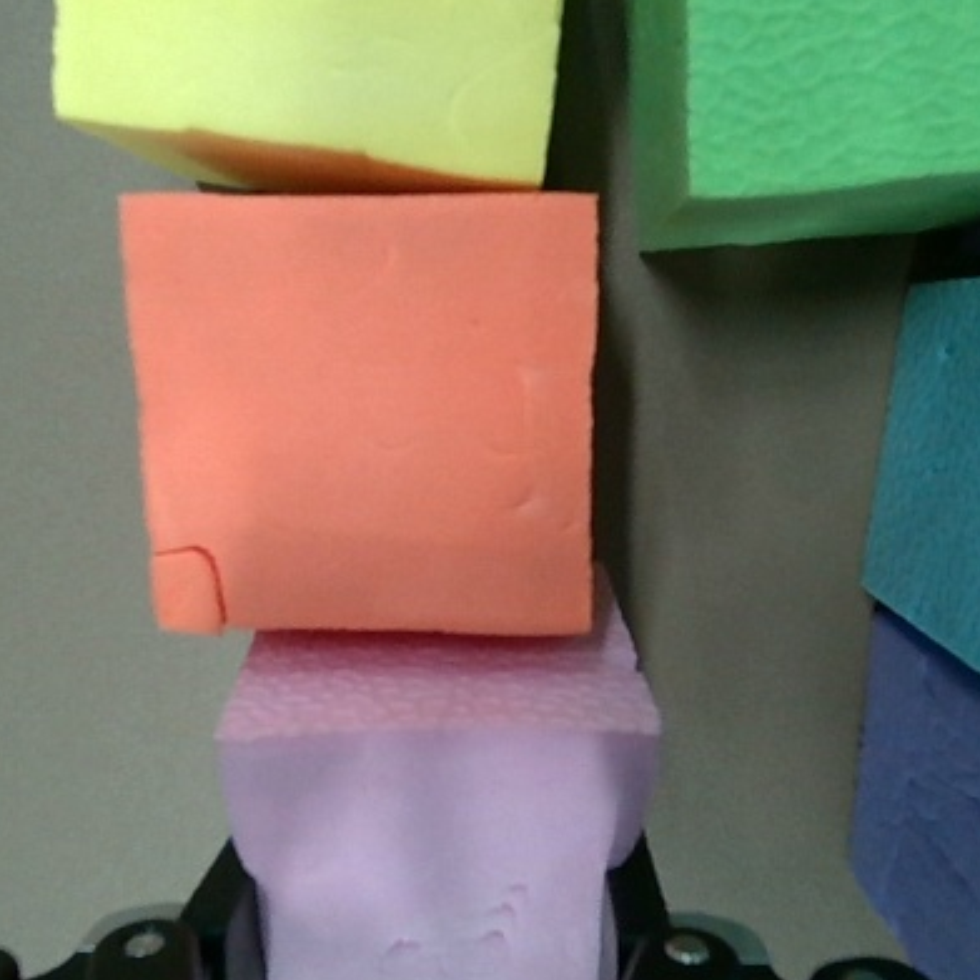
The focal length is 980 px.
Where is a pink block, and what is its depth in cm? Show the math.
Location: (434, 793)
Endpoints: (254, 872), (635, 835)
Size in pixels = √((635 − 254)² + (872 − 835)²) = 383 px
True size ≈ 5.2 cm
Distance from the camera = focal length × true size ÷ size in pixels = 980 × 5.2 ÷ 383 = 13.3 cm
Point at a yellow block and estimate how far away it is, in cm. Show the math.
Location: (251, 51)
Endpoints: (56, 52), (555, 52)
Size in pixels = 555 − 56 = 499 px
True size ≈ 6.2 cm
Distance from the camera = focal length × true size ÷ size in pixels = 980 × 6.2 ÷ 499 = 12.2 cm
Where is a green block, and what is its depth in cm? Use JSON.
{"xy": [848, 76], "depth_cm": 12.2}
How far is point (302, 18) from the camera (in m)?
0.119
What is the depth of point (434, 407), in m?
0.129
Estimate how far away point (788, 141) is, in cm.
12.4
